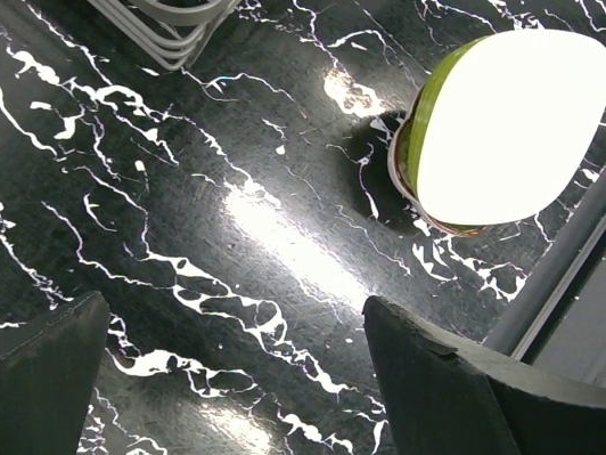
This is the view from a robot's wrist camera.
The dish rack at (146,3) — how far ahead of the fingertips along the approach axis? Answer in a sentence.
For the fingertips to be even with the dish rack, the arm must advance 0.09 m.
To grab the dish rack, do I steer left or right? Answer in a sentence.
To reach the dish rack, the hand has to go left.
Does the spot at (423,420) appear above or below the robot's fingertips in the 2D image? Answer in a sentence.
The spot at (423,420) appears below the robot's fingertips in the 2D image.
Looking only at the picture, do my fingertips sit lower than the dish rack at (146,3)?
Yes.
